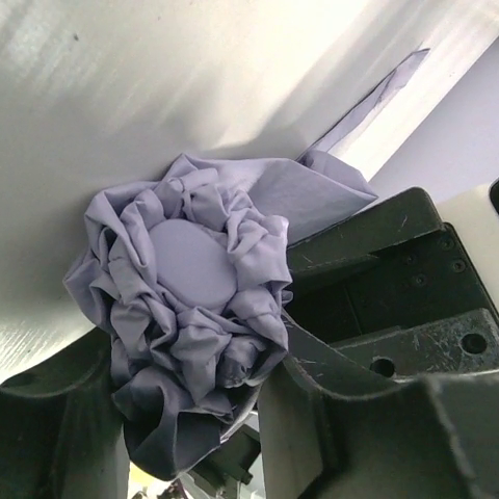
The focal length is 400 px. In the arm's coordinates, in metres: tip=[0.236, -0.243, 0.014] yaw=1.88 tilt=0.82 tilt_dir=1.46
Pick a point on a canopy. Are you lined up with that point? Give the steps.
Canopy: at (179, 312)
Going straight down, the gripper lands at: (160, 258)
Gap right in the picture ≈ -0.015 m, ignoring height (the point only appears right of the landing spot because of the viewpoint)
Gap up in the picture ≈ 0.049 m, ignoring height (the point only appears below the landing spot because of the viewpoint)
Picture right, in the arm's axes = (cos(yaw), sin(yaw)) = (cos(1.88), sin(1.88)) = (-0.304, 0.953)
Picture up, in the arm's axes = (-sin(yaw), cos(yaw)) = (-0.953, -0.304)
Move = gap right * picture right + gap up * picture up = -0.015 * (-0.304, 0.953) + 0.049 * (-0.953, -0.304) = (-0.042, -0.029) m
Target = tip + move = (0.236, -0.243) + (-0.042, -0.029) = (0.194, -0.272) m
Length of the move = sqrt((-0.042)^2 + (-0.029)^2) = 0.051 m
Lined up (within 0.02 m)? 0.051 >= 0.02, so no
